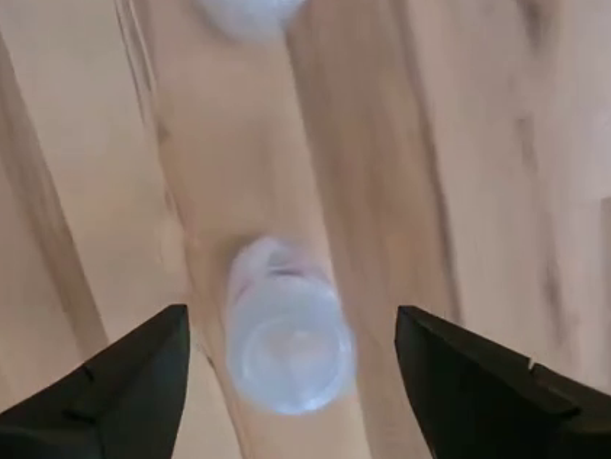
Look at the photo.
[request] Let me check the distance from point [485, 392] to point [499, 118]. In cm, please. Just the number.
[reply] 12.1
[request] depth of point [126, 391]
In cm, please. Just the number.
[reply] 6.3
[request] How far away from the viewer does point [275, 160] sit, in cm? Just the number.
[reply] 16.3
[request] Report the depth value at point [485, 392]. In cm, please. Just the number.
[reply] 7.4
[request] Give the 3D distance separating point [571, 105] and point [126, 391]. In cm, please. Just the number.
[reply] 17.2
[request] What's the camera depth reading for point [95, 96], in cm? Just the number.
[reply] 15.1
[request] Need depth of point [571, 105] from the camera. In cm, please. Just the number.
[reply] 17.3
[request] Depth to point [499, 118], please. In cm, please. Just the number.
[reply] 17.0
